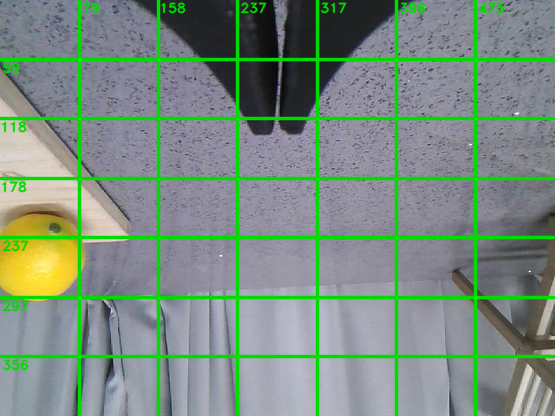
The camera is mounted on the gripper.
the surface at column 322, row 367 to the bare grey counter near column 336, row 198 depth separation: 29.7 cm
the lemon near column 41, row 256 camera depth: 31.7 cm
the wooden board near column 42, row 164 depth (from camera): 27.6 cm
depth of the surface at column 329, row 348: 70.1 cm
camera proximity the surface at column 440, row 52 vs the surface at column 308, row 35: the surface at column 308, row 35
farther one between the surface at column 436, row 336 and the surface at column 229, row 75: the surface at column 436, row 336
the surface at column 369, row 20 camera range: 6.5 cm
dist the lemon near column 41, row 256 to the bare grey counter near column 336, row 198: 24.6 cm
